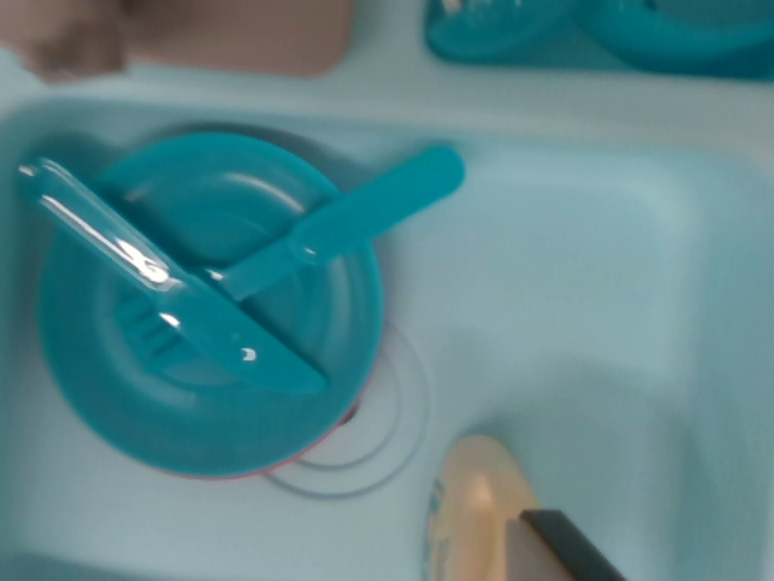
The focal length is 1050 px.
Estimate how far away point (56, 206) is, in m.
0.293
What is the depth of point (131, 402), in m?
0.303
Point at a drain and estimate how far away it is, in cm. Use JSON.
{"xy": [380, 435], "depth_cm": 31.4}
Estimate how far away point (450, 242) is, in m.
0.307
